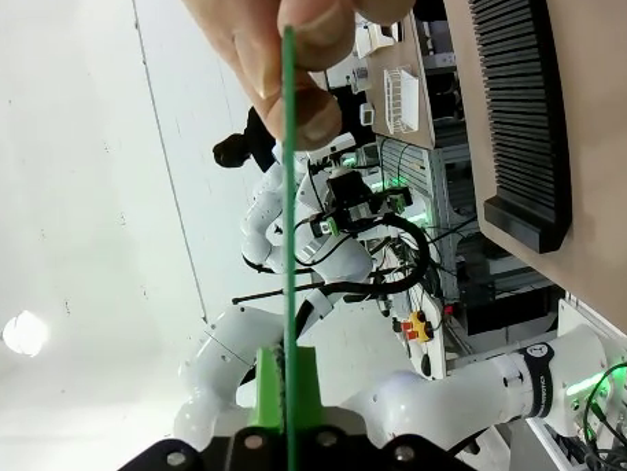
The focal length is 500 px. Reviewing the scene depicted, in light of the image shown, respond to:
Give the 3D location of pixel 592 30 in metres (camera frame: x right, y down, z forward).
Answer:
(0.280, -0.200, 0.406)

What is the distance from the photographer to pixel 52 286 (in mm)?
5007

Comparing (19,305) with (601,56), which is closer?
(601,56)

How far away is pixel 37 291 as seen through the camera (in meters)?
4.978

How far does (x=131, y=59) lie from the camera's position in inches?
179.15

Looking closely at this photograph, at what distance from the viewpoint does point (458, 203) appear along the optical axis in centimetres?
184.1

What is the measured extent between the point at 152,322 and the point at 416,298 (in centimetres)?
404.5

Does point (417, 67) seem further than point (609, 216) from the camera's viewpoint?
Yes

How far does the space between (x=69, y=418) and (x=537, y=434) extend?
475.1cm

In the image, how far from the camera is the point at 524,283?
189.1 centimetres

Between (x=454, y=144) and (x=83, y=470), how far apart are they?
3999mm

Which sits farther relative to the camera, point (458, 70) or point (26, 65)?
point (26, 65)

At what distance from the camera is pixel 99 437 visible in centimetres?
410.9

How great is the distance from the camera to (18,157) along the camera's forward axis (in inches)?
178.59

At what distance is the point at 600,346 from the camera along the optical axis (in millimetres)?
711

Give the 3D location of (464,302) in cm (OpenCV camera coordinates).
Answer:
(59.5, 26.1, 186.6)

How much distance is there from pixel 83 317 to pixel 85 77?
8.855 ft

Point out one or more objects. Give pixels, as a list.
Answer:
- PCB [286, 216]
